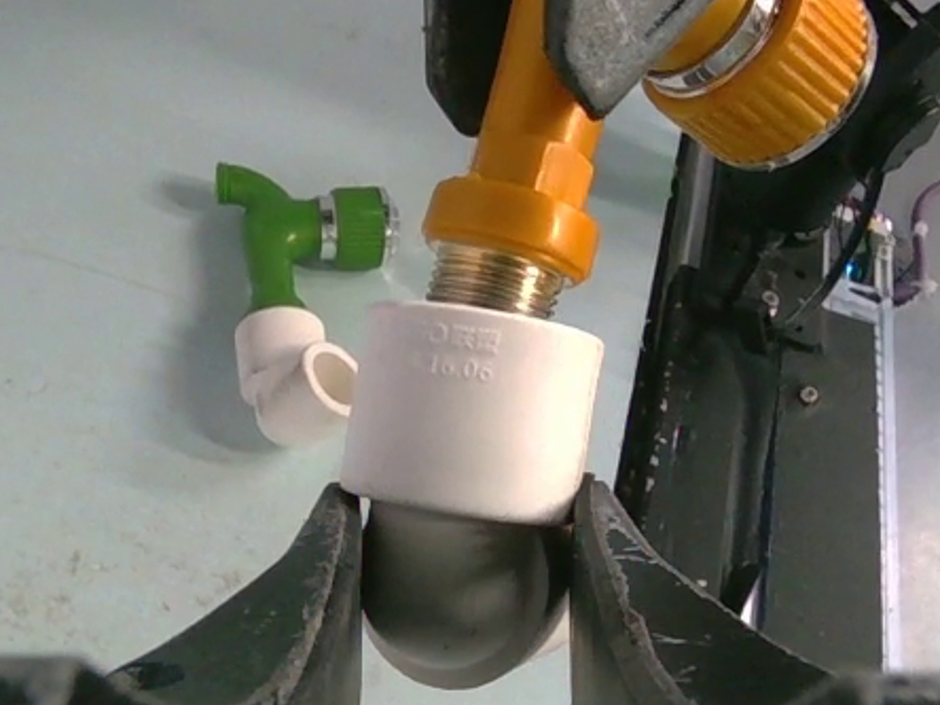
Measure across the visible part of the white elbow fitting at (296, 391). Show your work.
Actual size ≈ 5.7 cm
Edge pixels: (296, 308), (296, 445)
Size in the image = 445 - 308 = 137 px
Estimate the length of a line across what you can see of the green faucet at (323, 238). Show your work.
Actual size ≈ 6.7 cm
Edge pixels: (244, 238), (394, 238)
Size in the image = 394 - 244 = 150 px
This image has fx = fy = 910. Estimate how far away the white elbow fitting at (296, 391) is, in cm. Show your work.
Distance from the camera = focal length · actual size / size in the image = 910 · 5.7 / 137 = 37.9 cm
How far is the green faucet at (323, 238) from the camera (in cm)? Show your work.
Distance from the camera = focal length · actual size / size in the image = 910 · 6.7 / 150 = 40.6 cm
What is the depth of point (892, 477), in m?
0.460
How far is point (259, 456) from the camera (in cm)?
37.8
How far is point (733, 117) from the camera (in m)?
0.168
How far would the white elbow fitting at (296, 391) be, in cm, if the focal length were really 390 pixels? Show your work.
Distance from the camera = focal length · actual size / size in the image = 390 · 5.7 / 137 = 16.2 cm
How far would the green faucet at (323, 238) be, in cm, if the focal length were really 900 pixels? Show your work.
Distance from the camera = focal length · actual size / size in the image = 900 · 6.7 / 150 = 40.2 cm
